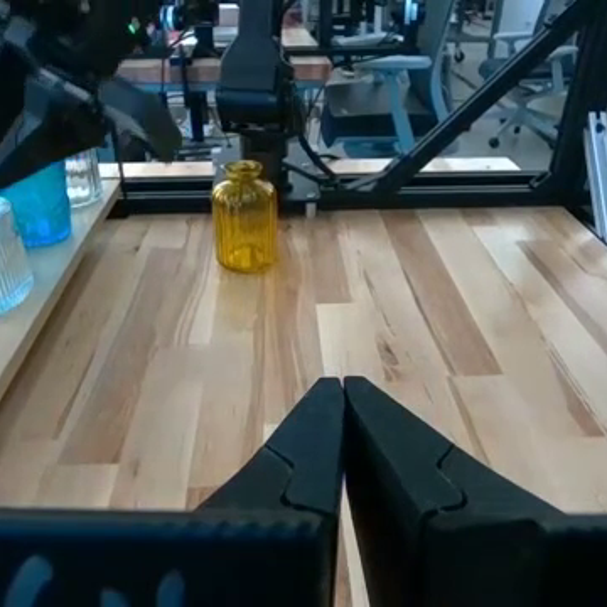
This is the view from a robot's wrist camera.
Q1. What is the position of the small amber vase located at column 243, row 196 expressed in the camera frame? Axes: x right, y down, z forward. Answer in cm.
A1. [-4.9, -10.3, 50.3]

